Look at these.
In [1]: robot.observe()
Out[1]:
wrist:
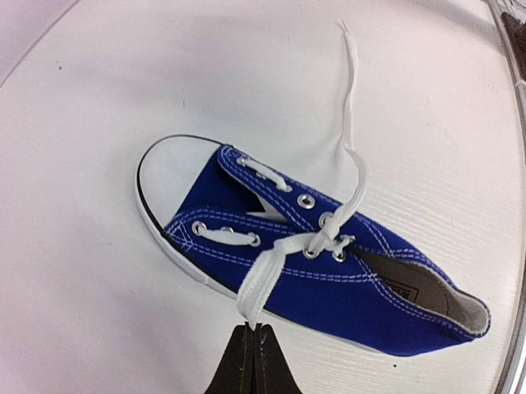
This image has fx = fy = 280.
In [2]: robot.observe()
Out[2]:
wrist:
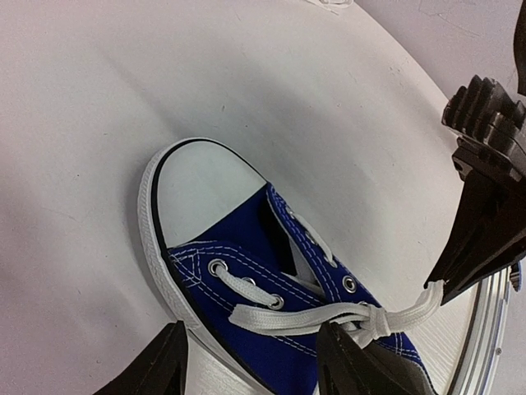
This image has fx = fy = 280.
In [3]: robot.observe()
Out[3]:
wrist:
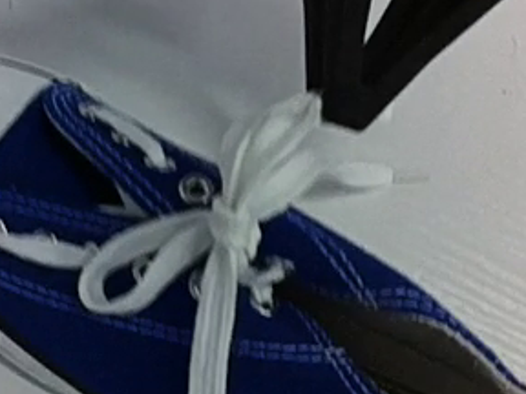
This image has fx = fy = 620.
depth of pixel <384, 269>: 16.4 centimetres
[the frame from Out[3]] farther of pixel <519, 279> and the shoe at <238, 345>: pixel <519, 279>
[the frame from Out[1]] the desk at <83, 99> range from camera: 25.8 centimetres
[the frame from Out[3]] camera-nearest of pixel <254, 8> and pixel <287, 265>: pixel <287, 265>
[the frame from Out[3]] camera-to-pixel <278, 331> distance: 17.1 centimetres
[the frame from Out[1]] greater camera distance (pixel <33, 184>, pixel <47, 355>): pixel <33, 184>
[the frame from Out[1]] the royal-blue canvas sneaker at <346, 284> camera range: 15.1 centimetres
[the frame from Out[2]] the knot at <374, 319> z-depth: 11.9 centimetres
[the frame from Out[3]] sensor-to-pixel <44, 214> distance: 18.0 centimetres
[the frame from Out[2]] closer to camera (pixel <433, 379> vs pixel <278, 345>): pixel <278, 345>
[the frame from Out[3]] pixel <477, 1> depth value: 17.8 centimetres
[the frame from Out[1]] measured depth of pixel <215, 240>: 16.8 centimetres
